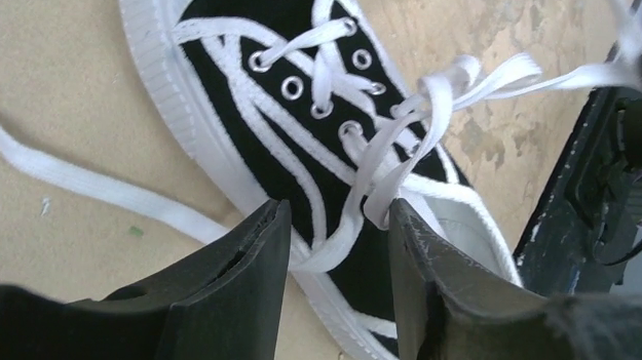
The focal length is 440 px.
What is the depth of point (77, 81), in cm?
17.0
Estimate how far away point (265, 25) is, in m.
0.172
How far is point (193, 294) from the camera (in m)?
0.070
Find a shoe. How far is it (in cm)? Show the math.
Position in the image: (290, 110)
Endpoints: (120, 2), (502, 237)
Apparent span = √((502 - 120)² + (237 - 2)²) = 448 px
Actual span ≈ 18.0 cm
Depth = focal length · actual span / apparent span = 440 · 18.0 / 448 = 17.7 cm
